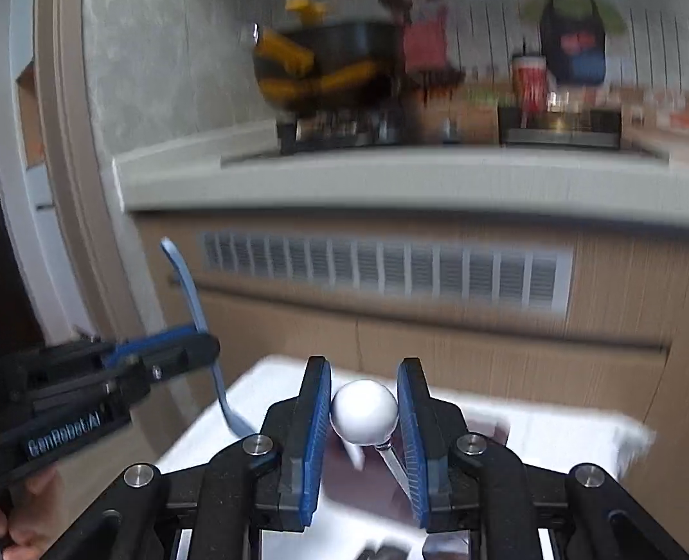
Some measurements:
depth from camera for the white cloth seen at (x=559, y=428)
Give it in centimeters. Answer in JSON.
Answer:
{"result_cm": 43.3}
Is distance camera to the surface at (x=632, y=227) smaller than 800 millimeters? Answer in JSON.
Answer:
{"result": true}
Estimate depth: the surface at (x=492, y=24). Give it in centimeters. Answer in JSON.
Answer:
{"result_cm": 75.0}
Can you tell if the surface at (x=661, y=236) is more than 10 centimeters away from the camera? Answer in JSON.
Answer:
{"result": true}
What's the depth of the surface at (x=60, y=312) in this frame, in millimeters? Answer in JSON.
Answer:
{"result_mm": 1744}
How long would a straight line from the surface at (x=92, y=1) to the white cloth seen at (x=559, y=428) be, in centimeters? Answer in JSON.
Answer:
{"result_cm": 108.9}
